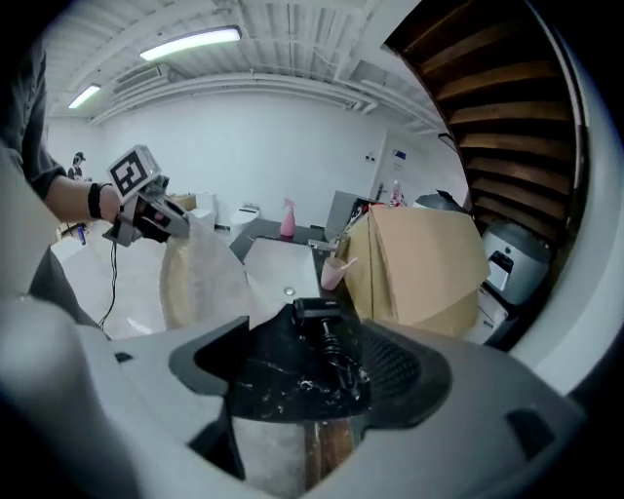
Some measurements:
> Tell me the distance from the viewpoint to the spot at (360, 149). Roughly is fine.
Close to 2.1 meters.
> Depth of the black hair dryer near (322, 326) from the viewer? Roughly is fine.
0.3 meters from the camera.
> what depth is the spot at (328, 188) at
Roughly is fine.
Roughly 2.4 meters.
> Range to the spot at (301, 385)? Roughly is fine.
I'd say 0.2 meters.
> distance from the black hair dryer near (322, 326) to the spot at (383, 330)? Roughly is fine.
Best guess: 0.3 meters.
